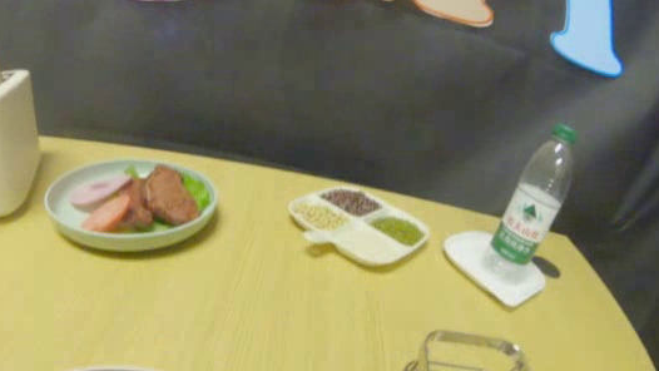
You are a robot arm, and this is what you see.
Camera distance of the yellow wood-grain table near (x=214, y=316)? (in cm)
32.5 cm
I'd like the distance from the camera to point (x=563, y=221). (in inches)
29.2 in
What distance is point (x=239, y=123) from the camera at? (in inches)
29.1 in
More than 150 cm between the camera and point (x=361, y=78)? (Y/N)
N
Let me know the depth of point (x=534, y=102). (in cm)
69.8 cm
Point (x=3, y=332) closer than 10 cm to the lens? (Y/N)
N
